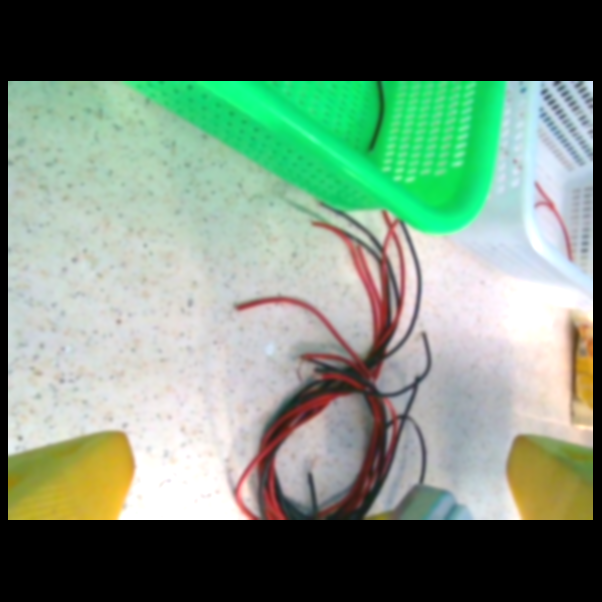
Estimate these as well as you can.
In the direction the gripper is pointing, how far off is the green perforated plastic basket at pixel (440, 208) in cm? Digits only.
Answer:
17.2
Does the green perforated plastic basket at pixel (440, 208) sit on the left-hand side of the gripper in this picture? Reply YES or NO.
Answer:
NO
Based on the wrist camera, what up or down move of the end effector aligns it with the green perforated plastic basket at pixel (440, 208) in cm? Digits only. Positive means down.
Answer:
-2.5
